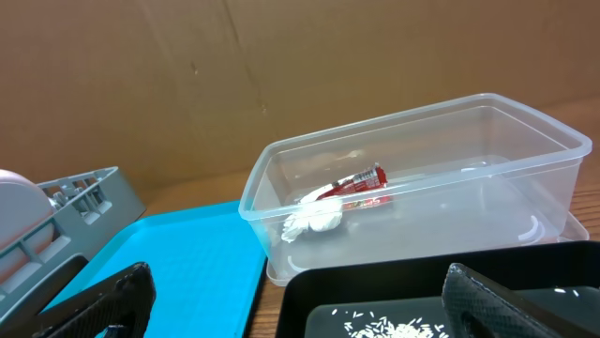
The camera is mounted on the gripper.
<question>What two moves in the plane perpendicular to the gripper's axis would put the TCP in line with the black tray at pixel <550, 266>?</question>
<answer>20.7 centimetres to the right, 10.4 centimetres down</answer>
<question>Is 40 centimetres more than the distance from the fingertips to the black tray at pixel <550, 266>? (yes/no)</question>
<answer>yes</answer>
